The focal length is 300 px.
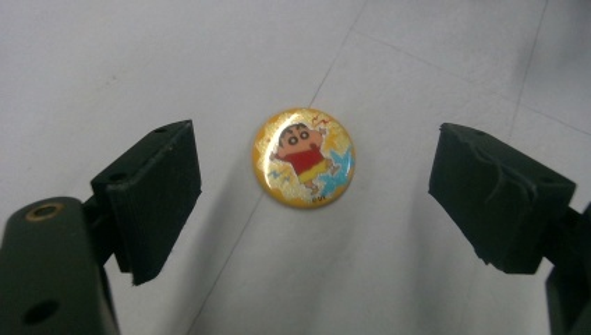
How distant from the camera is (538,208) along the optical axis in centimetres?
6.4

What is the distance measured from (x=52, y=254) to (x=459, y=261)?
134 mm

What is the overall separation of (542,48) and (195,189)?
0.195 meters

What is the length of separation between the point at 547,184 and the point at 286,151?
0.087m

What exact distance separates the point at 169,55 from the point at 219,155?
0.059m

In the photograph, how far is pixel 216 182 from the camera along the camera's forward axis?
0.420ft

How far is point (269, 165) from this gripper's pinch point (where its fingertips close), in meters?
0.025

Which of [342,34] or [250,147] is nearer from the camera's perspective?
[250,147]

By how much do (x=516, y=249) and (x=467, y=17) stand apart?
149 mm

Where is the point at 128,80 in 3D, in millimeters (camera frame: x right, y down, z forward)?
(-78, -41, 140)

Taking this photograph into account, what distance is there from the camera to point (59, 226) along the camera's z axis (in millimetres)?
60

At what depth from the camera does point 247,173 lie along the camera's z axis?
130 mm

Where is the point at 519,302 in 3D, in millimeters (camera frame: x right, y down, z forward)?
(91, 54, 122)

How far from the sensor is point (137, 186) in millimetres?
68

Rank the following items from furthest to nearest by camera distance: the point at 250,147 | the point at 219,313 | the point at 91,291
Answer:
the point at 250,147 > the point at 219,313 > the point at 91,291

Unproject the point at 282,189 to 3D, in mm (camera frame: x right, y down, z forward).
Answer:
(-6, 9, 124)

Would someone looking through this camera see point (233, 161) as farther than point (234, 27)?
No

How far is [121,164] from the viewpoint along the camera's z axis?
7.4 cm

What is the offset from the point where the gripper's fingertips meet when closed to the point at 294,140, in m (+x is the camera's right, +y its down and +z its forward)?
(-0.005, -0.007, 0.021)

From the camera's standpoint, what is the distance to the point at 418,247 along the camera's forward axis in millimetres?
126

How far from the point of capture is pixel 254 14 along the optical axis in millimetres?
157

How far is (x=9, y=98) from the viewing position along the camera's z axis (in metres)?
0.134

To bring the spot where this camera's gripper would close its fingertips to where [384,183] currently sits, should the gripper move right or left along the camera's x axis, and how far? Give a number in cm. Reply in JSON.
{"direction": "right", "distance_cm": 3.4}

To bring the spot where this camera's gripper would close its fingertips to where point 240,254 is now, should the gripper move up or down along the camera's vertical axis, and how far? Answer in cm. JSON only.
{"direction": "down", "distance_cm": 3.9}

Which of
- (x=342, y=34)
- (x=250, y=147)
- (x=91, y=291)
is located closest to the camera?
(x=91, y=291)

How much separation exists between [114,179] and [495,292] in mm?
142

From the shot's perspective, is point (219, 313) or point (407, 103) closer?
point (219, 313)
